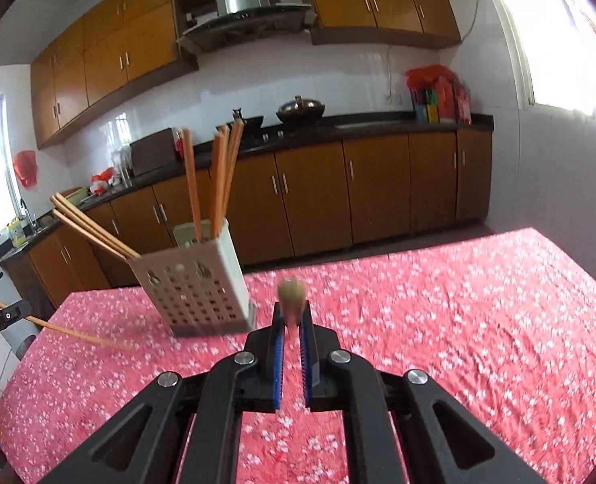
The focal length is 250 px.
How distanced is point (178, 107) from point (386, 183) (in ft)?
5.400

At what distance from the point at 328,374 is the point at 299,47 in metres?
2.069

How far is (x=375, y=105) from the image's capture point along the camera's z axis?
5.584 feet

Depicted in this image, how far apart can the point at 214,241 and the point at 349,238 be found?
1385 mm

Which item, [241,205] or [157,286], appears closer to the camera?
[157,286]

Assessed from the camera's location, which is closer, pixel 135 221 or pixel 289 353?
pixel 289 353

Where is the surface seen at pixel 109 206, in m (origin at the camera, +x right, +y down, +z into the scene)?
(-1.279, -0.248, 1.320)

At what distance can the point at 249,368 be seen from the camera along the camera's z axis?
73 mm

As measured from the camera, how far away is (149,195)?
1324 mm

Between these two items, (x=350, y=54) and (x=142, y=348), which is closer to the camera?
(x=142, y=348)

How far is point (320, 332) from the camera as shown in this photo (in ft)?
0.311

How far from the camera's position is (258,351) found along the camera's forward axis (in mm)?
85

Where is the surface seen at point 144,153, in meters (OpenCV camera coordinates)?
(-1.238, -0.731, 1.653)

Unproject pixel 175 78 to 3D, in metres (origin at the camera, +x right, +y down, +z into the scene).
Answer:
(-0.955, -1.303, 1.475)

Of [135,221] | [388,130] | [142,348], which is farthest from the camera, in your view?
[135,221]

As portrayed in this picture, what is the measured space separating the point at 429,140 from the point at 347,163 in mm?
565

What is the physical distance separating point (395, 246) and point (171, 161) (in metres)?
1.785

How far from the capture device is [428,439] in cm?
4.0

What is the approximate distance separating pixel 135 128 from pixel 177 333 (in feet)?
6.821

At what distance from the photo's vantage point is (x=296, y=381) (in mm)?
242

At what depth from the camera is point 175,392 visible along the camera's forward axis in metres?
0.058

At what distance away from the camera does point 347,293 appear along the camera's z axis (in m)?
0.362

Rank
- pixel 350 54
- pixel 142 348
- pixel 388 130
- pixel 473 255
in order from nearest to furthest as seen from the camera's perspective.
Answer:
pixel 142 348 → pixel 473 255 → pixel 388 130 → pixel 350 54
